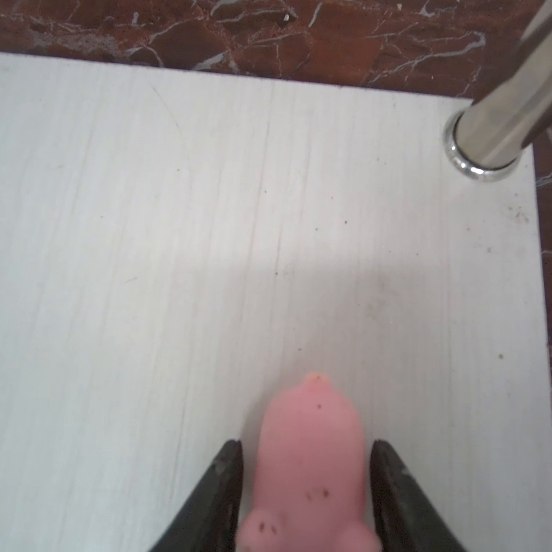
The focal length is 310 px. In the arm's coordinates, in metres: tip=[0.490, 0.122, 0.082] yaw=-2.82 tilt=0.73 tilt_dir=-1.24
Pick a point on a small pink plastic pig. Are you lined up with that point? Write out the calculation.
Small pink plastic pig: at (307, 514)
Where the gripper would land if it went straight down: (299, 456)
Gap right in the picture: about 0.003 m
Gap up in the picture: about -0.008 m
Picture right, in the arm's axes = (cos(yaw), sin(yaw)) = (cos(-2.82), sin(-2.82)) = (-0.949, -0.316)
Picture up, in the arm's axes = (-sin(yaw), cos(yaw)) = (0.316, -0.949)
Move = gap right * picture right + gap up * picture up = 0.003 * (-0.949, -0.316) + (-0.008) * (0.316, -0.949) = (-0.005, 0.007) m
Target = tip + move = (0.490, 0.122) + (-0.005, 0.007) = (0.485, 0.129) m
Length of the move = sqrt((-0.005)^2 + 0.007^2) = 0.009 m
Lined up (within 0.02 m)? 0.009 < 0.02, so yes
